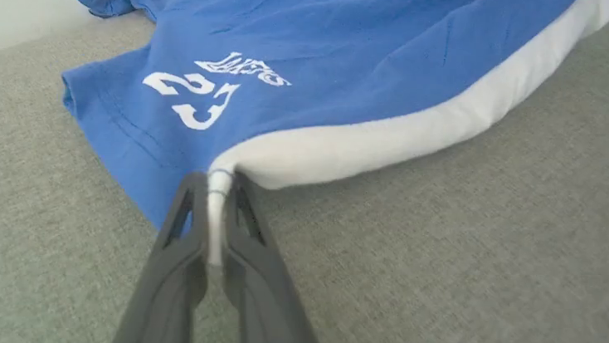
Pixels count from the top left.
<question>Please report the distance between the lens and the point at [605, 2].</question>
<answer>Around 8.8 inches.</answer>
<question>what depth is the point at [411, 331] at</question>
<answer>The depth is 5.7 inches.</answer>
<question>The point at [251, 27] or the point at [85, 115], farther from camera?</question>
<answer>The farther one is the point at [251, 27].</answer>
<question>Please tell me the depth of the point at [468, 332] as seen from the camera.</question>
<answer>That's 5.8 inches.</answer>
